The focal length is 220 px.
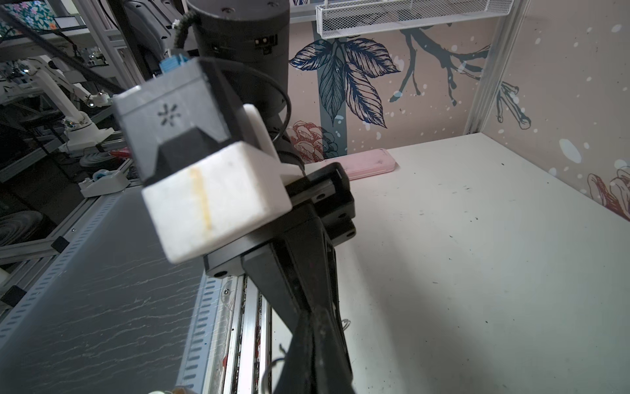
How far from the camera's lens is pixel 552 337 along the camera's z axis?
1.020 ft

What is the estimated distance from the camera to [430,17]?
55.5 cm

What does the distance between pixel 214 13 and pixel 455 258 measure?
481mm

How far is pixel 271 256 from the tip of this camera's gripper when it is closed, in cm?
4.1

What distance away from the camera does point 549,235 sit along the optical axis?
428mm

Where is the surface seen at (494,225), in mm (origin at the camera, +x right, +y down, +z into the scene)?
(375, 63, 459)

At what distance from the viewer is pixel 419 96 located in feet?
2.35

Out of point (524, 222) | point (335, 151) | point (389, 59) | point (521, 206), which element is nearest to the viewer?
point (524, 222)

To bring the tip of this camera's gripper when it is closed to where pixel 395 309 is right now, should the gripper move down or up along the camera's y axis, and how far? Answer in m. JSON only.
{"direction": "down", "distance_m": 0.126}

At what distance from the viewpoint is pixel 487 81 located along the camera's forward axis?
2.296 ft

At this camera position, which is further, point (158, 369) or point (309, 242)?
point (158, 369)

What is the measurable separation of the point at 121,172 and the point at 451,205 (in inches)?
38.18

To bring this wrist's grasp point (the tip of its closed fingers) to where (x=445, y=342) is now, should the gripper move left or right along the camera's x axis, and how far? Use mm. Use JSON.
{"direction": "right", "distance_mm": 191}

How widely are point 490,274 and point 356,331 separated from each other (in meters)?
0.26

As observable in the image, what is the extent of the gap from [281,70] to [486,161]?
0.70m

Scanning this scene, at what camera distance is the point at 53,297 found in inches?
17.33

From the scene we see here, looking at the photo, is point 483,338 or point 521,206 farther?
point 521,206

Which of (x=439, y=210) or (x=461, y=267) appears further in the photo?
(x=439, y=210)

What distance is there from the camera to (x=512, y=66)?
64.3 centimetres

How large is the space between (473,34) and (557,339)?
2.332 ft

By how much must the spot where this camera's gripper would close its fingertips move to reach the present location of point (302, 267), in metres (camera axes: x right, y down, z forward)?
(-0.006, -0.013, 0.026)

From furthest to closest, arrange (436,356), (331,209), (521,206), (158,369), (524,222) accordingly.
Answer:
(521,206) > (524,222) > (158,369) > (436,356) > (331,209)

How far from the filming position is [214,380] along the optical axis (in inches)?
12.39

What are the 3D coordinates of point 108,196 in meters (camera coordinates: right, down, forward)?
(-0.639, 0.009, 0.686)

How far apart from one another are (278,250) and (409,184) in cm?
53.5

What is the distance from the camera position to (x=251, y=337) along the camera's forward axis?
353 millimetres

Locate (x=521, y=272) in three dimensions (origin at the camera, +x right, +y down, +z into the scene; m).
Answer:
(0.359, 0.127, 0.382)
